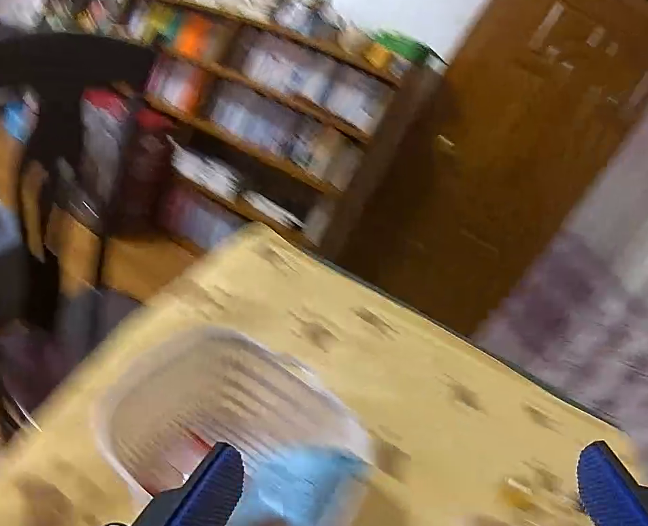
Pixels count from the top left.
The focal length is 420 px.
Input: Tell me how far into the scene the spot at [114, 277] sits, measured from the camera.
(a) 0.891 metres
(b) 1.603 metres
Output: (b)
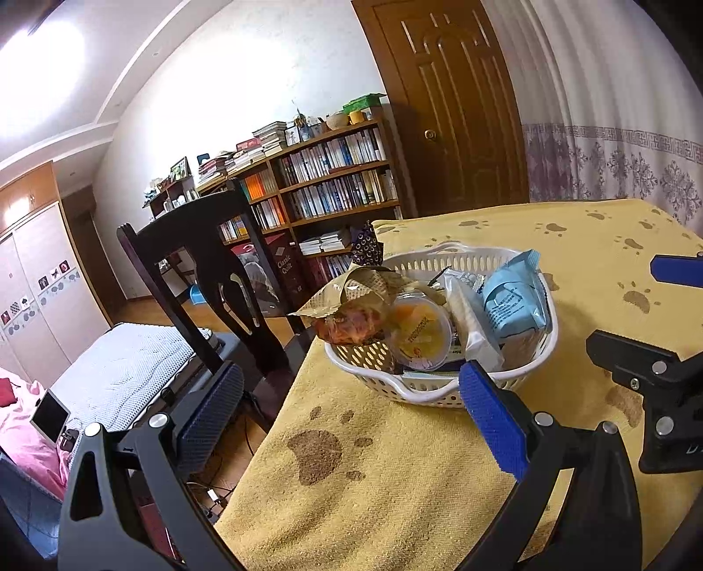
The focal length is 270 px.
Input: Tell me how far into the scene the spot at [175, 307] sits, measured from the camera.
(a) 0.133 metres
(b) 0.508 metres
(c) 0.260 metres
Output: (b)
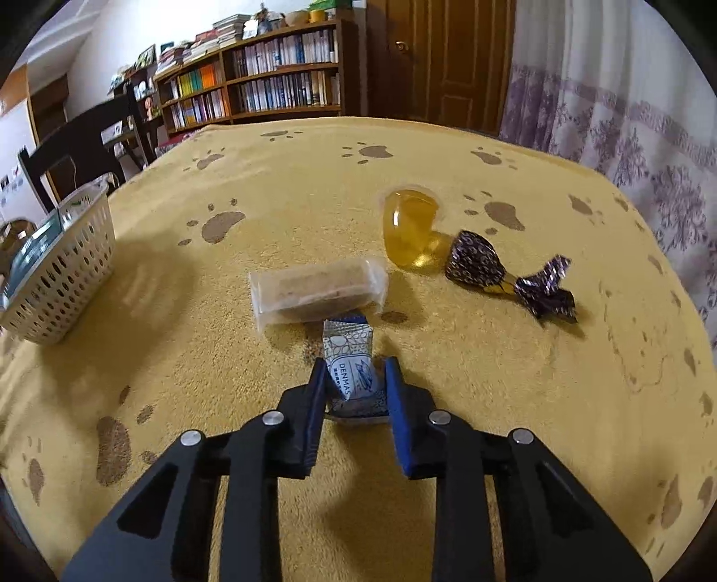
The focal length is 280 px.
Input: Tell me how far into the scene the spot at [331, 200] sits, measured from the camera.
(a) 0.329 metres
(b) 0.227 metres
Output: (b)
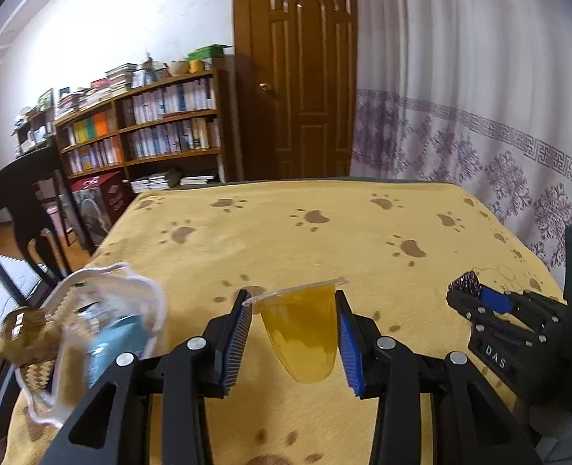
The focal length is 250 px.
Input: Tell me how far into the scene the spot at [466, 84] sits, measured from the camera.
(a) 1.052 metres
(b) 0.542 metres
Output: (b)
